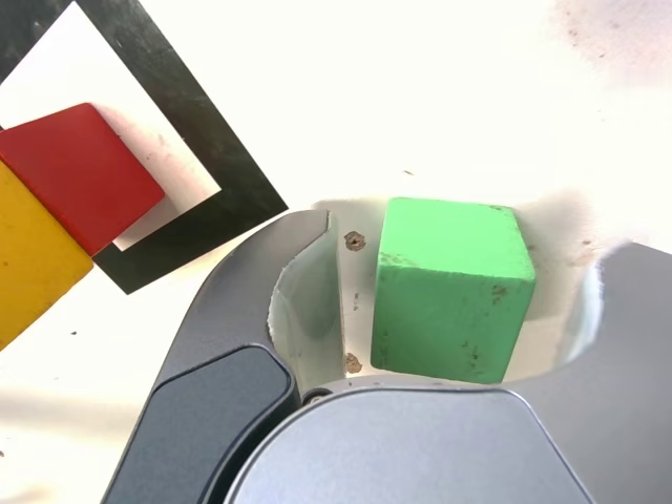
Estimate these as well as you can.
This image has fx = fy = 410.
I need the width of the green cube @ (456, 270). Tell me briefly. I'd say 1.5 inches.
